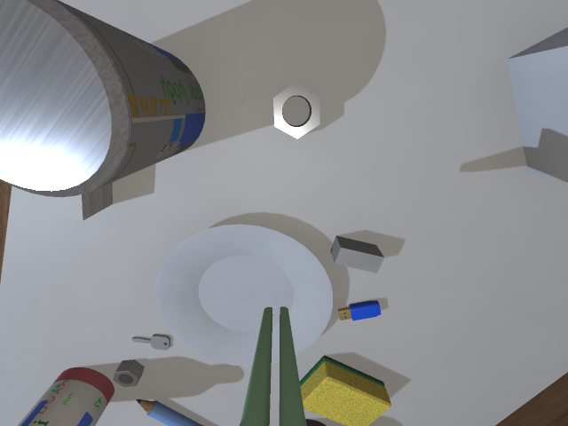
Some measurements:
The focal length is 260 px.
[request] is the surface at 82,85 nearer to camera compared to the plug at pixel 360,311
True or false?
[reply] True.
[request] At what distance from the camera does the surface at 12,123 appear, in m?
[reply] 0.095 m.
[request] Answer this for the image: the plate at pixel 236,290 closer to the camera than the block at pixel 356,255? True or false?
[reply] False.
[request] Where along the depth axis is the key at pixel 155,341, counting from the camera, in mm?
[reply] 281 mm.
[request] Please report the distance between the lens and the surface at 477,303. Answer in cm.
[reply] 26.3 cm.
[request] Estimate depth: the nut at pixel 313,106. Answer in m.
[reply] 0.178 m.
